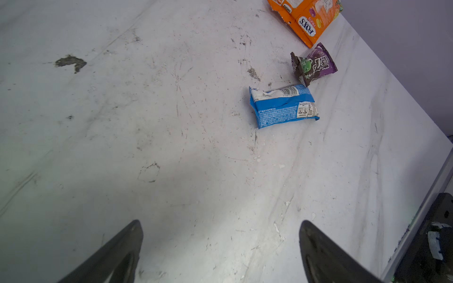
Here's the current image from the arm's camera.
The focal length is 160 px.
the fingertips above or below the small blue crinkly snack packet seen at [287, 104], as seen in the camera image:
below
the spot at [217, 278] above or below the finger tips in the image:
below
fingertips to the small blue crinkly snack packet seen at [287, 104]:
101 millimeters right, 23 millimeters up, 176 millimeters forward
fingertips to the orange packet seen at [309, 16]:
181 millimeters right, 151 millimeters up, 329 millimeters forward
